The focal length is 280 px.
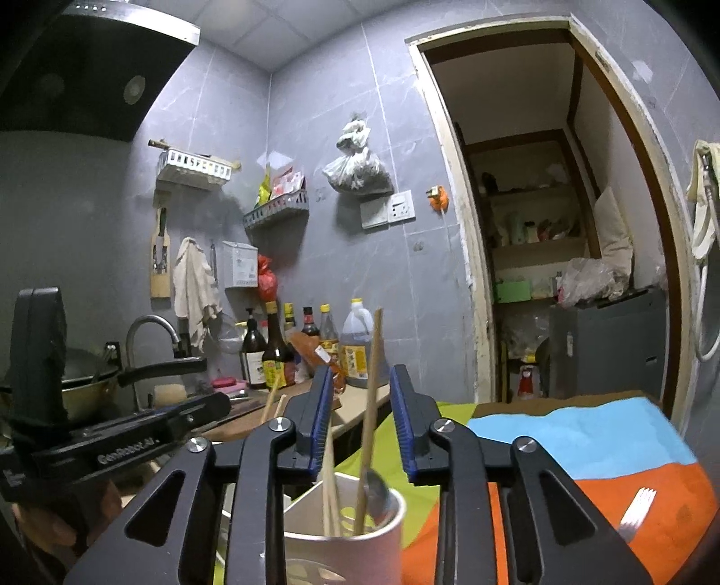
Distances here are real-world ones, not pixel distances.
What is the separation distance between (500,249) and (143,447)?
2.063m

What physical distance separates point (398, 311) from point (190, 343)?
2.061ft

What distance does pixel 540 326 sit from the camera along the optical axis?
61.41 inches

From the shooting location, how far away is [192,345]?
719 mm

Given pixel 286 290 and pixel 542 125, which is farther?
pixel 542 125

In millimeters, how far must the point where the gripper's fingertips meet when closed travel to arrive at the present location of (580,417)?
399

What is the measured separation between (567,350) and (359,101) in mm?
1299

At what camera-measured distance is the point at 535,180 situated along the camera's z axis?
1581mm

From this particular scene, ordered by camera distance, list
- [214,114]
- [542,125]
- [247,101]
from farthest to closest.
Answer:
[542,125], [247,101], [214,114]

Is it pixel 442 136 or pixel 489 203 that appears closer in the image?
pixel 442 136

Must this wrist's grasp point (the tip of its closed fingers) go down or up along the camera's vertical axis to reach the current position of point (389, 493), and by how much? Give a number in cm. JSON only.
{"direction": "down", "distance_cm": 6.3}

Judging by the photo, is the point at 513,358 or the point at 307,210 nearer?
the point at 307,210

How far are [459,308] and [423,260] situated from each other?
6.55 inches

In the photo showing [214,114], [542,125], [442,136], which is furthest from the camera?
[542,125]

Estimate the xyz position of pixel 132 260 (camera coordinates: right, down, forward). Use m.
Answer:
(-0.653, -0.115, 0.600)

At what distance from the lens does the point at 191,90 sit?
0.720 meters

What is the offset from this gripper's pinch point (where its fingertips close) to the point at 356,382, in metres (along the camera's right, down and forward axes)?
(-0.003, 0.194, 0.625)

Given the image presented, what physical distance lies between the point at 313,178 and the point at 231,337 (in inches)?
25.16

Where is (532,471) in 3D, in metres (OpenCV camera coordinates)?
(0.046, 0.045, 0.052)

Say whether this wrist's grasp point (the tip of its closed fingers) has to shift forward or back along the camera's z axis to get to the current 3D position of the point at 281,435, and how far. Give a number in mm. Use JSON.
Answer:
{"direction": "back", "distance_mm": 57}

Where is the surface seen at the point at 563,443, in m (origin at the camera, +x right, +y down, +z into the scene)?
(0.275, 0.191, 0.254)

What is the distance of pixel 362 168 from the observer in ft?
2.412

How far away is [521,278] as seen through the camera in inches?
67.11

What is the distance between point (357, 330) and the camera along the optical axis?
2.530ft

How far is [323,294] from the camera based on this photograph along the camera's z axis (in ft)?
3.037

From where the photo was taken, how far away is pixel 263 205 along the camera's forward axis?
918 mm

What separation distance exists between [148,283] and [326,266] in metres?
0.584
